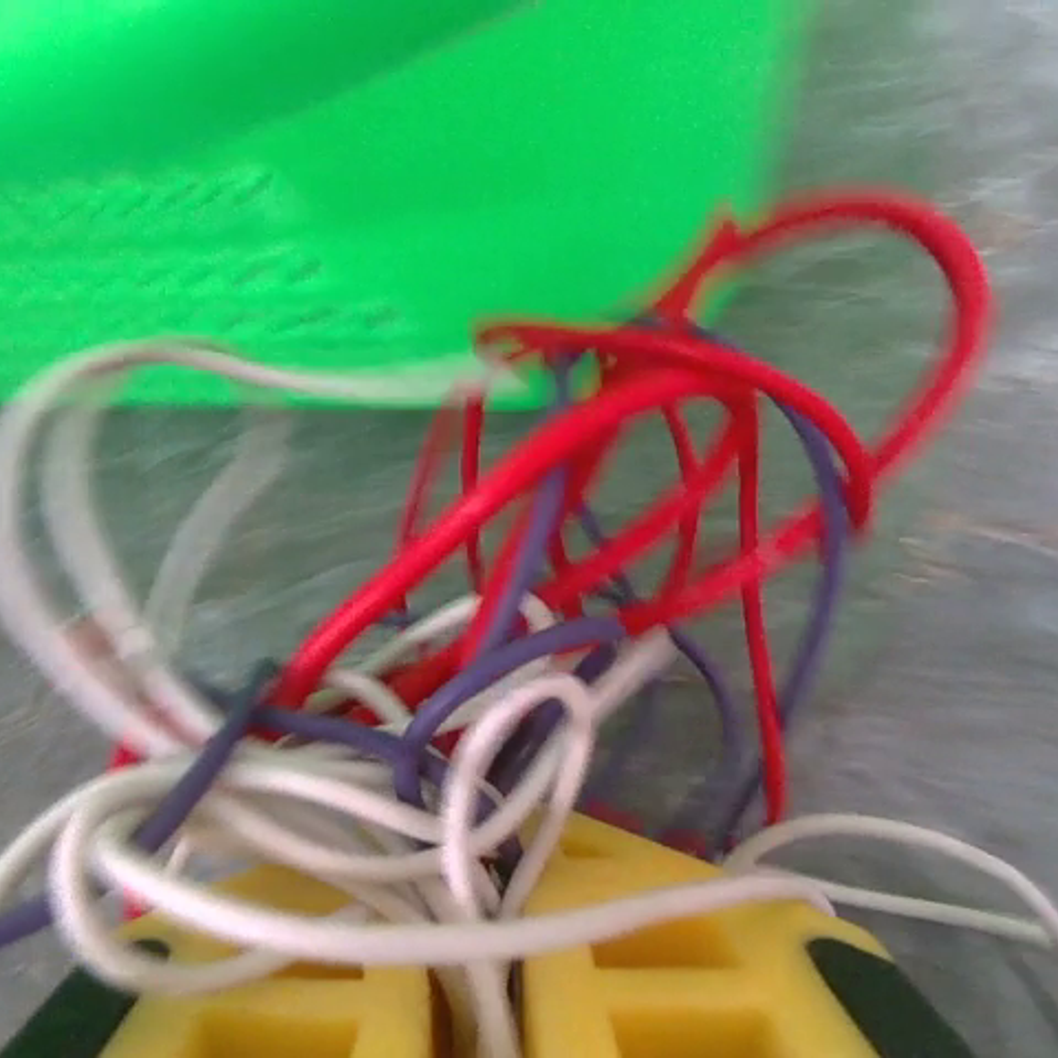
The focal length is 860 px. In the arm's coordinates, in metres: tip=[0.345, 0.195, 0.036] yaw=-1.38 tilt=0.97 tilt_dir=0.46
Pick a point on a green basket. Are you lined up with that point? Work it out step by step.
Green basket: pixel (281, 199)
Going straight down, the gripper lands at: (488, 846)
Gap right in the image ≈ -0.003 m
Gap up in the image ≈ 0.053 m
Image right, in the arm's axes = (cos(yaw), sin(yaw)) = (cos(-1.38), sin(-1.38)) = (0.190, -0.982)
Image up, in the arm's axes = (-sin(yaw), cos(yaw)) = (0.982, 0.190)
Move = gap right × image right + gap up × image up = -0.003 × (0.190, -0.982) + 0.053 × (0.982, 0.190) = (0.051, 0.013) m
Goal = tip + move = (0.345, 0.195) + (0.051, 0.013) = (0.396, 0.208) m
Length of the move = √(0.051² + 0.013²) = 0.053 m
Lined up (within 0.02 m)? 0.053 ≥ 0.02, so no
